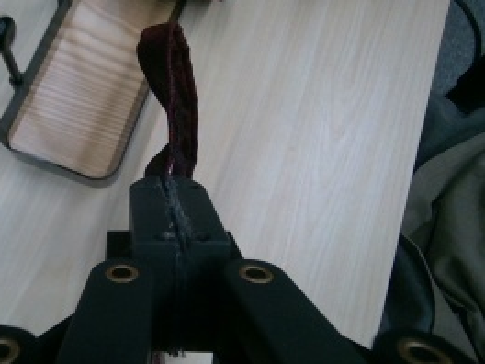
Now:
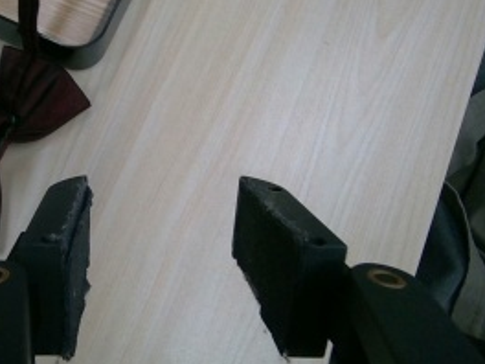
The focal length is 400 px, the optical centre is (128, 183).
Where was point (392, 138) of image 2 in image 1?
[350, 221]
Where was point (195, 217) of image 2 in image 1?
hidden
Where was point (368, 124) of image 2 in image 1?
[330, 210]
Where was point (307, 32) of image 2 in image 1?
[276, 141]
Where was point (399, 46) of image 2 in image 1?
[350, 146]
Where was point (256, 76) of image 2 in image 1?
[238, 180]
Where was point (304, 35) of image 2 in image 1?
[273, 144]
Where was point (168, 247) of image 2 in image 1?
hidden
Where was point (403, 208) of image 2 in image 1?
[363, 277]
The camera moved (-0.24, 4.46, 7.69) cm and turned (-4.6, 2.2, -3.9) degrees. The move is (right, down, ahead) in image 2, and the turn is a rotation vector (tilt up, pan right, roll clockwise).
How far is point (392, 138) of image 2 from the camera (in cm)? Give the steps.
Match in image 1: (350, 221)
Lens distortion: small
Without the rotation = (350, 221) rotated by (4.6, -2.2, 3.9) degrees = (327, 202)
Disparity in x = 327 − 392 = -65 px
Pixels from centre = 327 − 128 = 199 px
Depth = (focal length × move right − pixels from centre × move ahead) ÷ disparity = (400 × (-0.24) − 199 × 7.69) ÷ (-65) = (-96 − 1530.31) ÷ (-65) = -1626.31 ÷ (-65) = 25.0 cm
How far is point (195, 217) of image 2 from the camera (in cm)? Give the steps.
Match in image 1: hidden, so can't triangulate
Depth ≈ 23.5 cm
